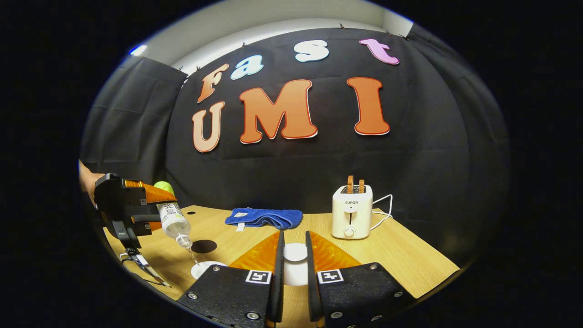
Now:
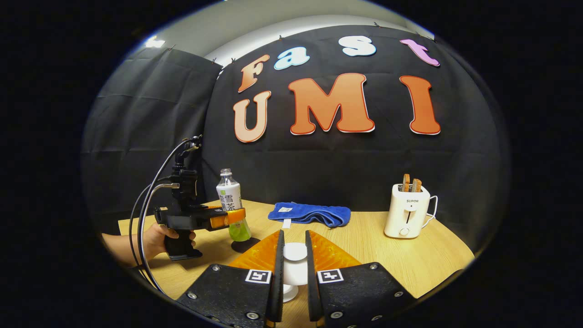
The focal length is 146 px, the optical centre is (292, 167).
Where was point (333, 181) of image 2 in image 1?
[282, 186]
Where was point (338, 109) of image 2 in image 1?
[283, 117]
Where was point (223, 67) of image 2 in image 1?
[188, 76]
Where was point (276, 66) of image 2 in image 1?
[232, 76]
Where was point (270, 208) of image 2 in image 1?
[228, 214]
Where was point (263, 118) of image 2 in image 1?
[217, 128]
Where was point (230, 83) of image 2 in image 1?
[191, 92]
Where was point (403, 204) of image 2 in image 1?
[343, 206]
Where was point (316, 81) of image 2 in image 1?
[265, 90]
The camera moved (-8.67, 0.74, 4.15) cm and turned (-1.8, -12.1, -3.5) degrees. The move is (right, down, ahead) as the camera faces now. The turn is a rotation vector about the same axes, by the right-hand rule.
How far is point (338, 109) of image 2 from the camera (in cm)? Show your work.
Same point in image 1: (283, 117)
Lens distortion: too large to triangulate
Depth ≈ 52.9 cm
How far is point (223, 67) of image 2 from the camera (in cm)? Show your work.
Same point in image 1: (188, 76)
Lens distortion: too large to triangulate
Depth ≈ 102.2 cm
